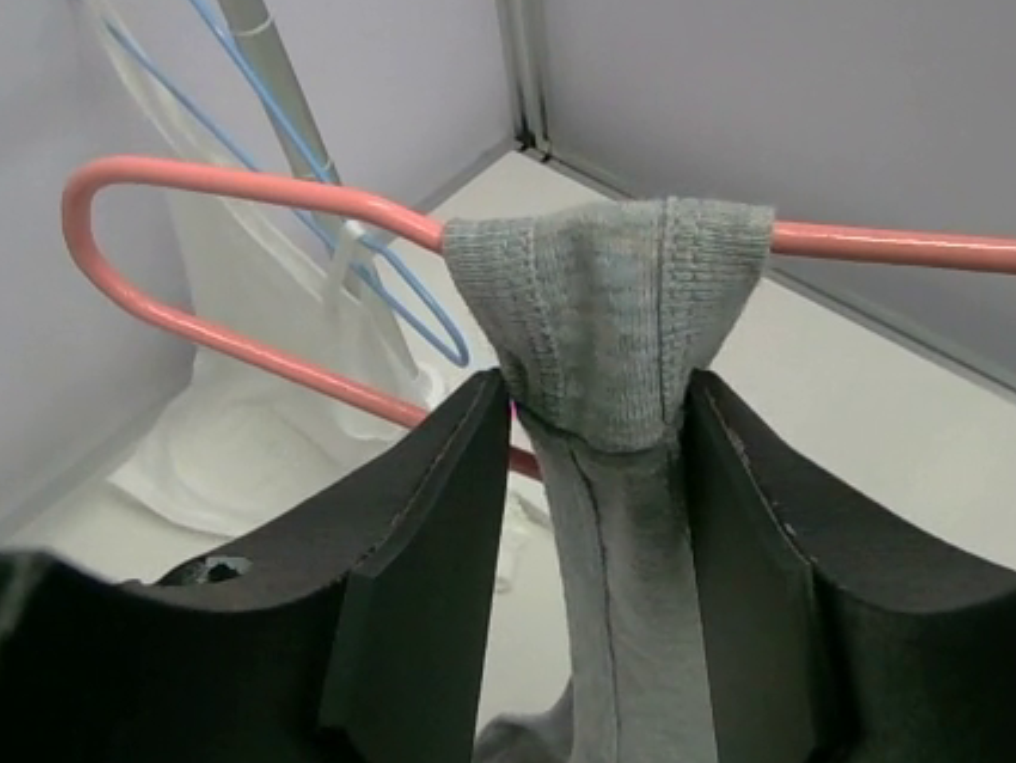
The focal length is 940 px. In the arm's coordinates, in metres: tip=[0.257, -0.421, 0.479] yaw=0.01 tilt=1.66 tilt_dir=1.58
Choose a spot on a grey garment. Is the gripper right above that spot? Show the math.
Grey garment: pixel (606, 302)
Where the gripper would land: (592, 390)
Gap right in the image ≈ 0.004 m
Gap up in the image ≈ -0.003 m
Image right, in the arm's axes = (cos(yaw), sin(yaw)) = (cos(0.01), sin(0.01)) = (1.000, 0.010)
Image up, in the arm's axes = (-sin(yaw), cos(yaw)) = (-0.010, 1.000)
Move = gap right · image right + gap up · image up = 0.004 · (1.000, 0.010) + (-0.003) · (-0.010, 1.000) = (0.004, -0.003) m
Target = tip + move = (0.257, -0.421) + (0.004, -0.003) = (0.261, -0.424) m
Length of the move = √(0.004² + (-0.003)²) = 0.005 m
Lined up (within 0.02 m)? 0.005 < 0.02, so yes
